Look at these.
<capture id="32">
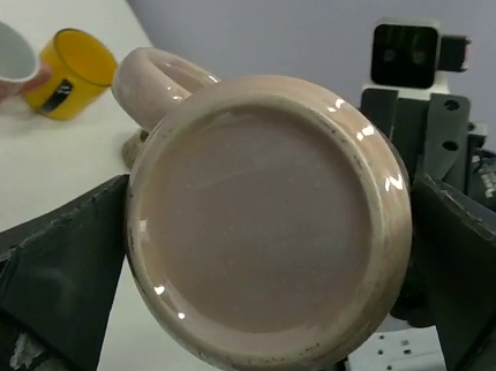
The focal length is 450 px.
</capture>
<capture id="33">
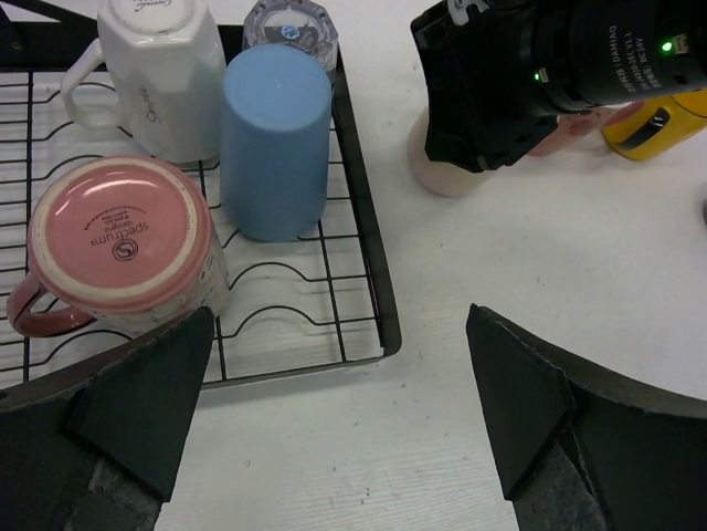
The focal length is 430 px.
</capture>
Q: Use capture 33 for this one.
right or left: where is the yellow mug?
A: right
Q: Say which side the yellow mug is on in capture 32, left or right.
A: left
